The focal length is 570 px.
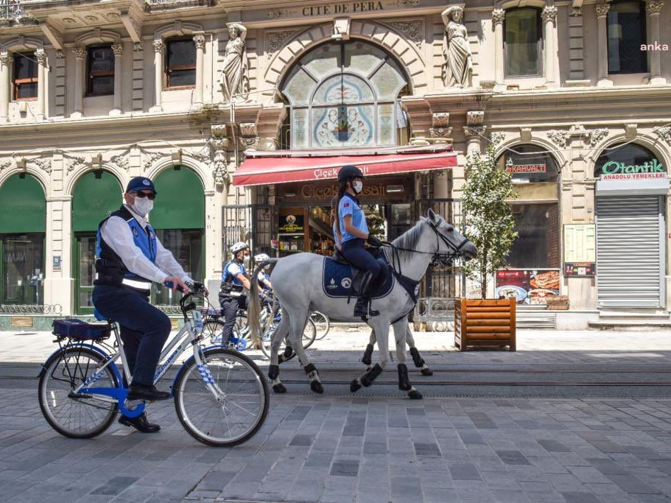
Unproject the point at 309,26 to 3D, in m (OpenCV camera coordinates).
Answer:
(-0.76, -6.61, 16.67)

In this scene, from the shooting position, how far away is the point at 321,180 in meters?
16.7

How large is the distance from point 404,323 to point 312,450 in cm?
253

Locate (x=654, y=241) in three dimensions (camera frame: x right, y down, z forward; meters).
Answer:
(8.58, -0.26, 15.25)

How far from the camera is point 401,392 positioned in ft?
21.5

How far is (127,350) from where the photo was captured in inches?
180

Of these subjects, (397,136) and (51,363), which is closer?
(51,363)

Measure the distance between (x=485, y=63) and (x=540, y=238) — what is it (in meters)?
5.11

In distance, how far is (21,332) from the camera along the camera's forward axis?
16.8 metres

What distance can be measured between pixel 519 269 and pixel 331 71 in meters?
7.90

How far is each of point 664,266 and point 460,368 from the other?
9.86 metres

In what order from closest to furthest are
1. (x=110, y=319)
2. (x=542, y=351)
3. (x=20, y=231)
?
(x=110, y=319) → (x=542, y=351) → (x=20, y=231)

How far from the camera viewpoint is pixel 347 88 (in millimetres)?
16735

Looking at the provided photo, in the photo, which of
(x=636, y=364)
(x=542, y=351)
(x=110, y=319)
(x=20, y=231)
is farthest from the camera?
(x=20, y=231)

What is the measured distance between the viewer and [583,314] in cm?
1504

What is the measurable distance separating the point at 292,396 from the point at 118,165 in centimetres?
1349

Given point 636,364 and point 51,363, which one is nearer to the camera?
point 51,363

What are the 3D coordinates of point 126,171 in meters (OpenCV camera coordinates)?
(-6.44, -2.45, 17.42)

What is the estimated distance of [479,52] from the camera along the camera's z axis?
15852 millimetres

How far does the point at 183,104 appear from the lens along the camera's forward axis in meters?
17.3

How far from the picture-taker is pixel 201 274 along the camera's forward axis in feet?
56.2

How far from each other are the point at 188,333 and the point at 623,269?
1406cm
